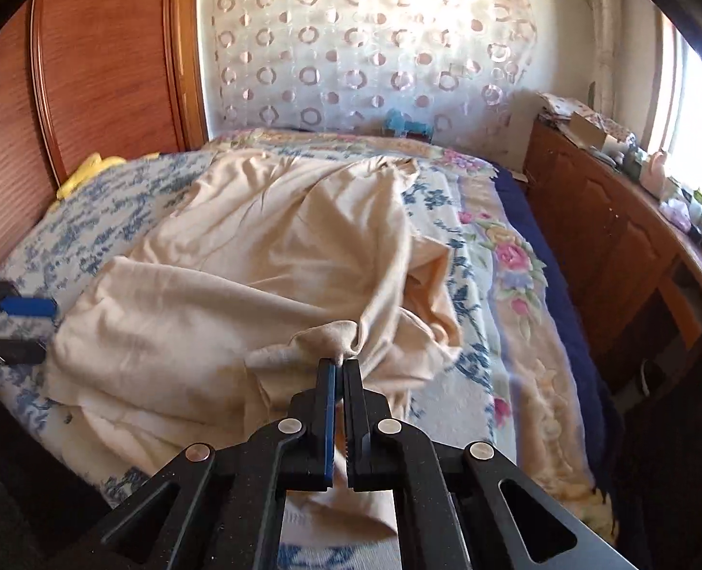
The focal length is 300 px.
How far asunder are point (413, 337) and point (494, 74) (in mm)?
2058

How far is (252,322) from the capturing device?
0.511 feet

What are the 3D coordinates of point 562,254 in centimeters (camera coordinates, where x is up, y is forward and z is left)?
(16.8, 128.9, -112.8)

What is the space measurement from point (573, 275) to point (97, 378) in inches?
64.74

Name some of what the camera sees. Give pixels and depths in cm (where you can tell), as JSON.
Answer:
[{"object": "garment", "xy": [263, 273], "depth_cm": 19.8}, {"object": "wooden cabinet", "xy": [595, 225]}, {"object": "pink floral quilt", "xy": [509, 263], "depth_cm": 65.7}, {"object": "yellow plush", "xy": [85, 169]}, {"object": "wooden headboard", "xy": [99, 71]}]

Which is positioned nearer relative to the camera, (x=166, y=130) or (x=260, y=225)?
(x=260, y=225)

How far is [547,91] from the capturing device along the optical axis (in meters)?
1.365

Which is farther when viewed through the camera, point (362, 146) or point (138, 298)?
point (362, 146)

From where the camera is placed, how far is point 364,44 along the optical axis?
1.454 m

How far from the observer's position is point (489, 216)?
31.81 inches

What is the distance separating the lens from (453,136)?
1.748 meters

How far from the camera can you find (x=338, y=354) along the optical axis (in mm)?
123

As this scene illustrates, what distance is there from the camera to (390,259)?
0.181 m

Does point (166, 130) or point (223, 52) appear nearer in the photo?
point (166, 130)

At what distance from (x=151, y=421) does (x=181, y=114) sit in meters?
1.500

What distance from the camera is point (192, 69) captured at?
153.9 centimetres

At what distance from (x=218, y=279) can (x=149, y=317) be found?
0.051 metres

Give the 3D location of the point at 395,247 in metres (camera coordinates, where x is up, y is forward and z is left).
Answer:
(0.024, 0.189, -0.028)
